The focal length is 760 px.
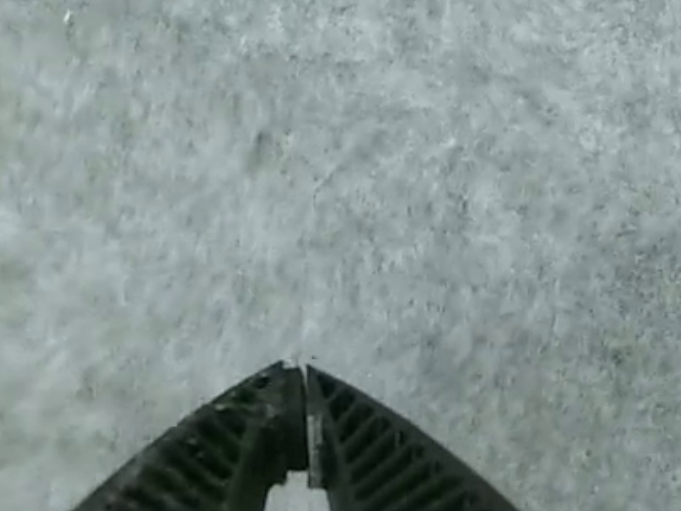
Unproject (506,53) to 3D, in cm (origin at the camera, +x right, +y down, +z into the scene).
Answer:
(4.9, -6.0, 22.7)

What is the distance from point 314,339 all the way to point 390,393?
0.083 feet

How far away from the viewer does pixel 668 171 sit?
0.752 ft

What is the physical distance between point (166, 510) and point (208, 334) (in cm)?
10.3

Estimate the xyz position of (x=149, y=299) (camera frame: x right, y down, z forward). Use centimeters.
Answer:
(-4.9, 1.1, 19.8)

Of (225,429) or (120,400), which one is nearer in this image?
(225,429)

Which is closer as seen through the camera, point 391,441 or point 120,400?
point 391,441

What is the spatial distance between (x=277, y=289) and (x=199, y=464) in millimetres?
98

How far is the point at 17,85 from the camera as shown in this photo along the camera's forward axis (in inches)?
8.07

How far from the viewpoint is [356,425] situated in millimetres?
122

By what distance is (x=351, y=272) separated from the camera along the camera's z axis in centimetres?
20.8

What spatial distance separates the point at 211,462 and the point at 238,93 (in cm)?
12.6

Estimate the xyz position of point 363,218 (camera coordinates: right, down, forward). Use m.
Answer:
(0.006, -0.010, 0.211)

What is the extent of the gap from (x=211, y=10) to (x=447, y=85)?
0.227 feet

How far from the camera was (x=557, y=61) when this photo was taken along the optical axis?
0.230 m

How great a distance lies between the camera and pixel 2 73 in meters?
0.205

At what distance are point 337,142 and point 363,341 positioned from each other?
5.6 cm

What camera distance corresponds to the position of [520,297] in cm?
21.5

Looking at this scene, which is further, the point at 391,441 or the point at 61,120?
the point at 61,120

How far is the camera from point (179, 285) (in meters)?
0.200

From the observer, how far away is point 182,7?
214 millimetres
